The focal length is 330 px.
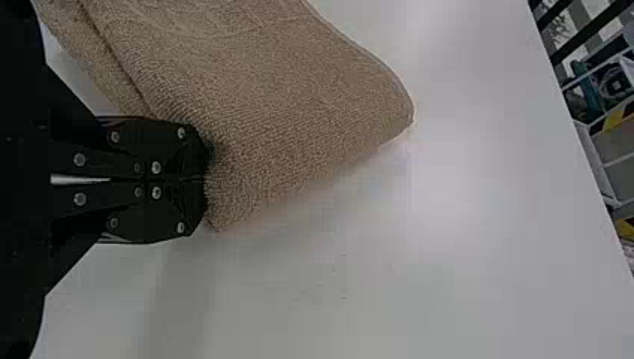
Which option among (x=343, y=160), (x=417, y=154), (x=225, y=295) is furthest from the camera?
(x=417, y=154)

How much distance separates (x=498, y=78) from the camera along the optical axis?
38.5cm

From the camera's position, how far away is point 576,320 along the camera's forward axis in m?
0.255

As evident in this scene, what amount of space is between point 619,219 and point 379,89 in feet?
6.757

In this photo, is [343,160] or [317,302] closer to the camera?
[317,302]

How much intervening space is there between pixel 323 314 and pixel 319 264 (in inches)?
1.19

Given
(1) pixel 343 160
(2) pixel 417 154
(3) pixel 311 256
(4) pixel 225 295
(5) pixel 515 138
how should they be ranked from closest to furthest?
(4) pixel 225 295 < (3) pixel 311 256 < (1) pixel 343 160 < (2) pixel 417 154 < (5) pixel 515 138

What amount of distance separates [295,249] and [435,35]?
0.321 m

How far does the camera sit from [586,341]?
24.9 centimetres

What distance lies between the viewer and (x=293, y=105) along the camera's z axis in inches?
9.07

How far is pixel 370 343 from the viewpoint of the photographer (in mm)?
194

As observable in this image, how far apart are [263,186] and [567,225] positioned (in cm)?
28.9

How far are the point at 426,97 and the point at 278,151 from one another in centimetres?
18.9

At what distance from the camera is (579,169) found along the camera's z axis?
0.352 meters

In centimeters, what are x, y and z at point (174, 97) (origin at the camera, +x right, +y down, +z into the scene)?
(-9.0, -4.9, 19.6)

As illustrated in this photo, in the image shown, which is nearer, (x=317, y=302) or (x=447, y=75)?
(x=317, y=302)

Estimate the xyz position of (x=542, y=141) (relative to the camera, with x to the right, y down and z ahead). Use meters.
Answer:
(0.242, -0.040, 0.354)

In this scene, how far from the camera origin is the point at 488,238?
264 millimetres

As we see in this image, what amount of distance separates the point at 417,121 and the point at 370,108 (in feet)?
0.212

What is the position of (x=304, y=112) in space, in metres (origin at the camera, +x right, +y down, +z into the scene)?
(-0.012, -0.046, 0.230)

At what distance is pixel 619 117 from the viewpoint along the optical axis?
5.947 feet

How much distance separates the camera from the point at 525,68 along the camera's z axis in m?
0.419

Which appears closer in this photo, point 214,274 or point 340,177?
point 214,274
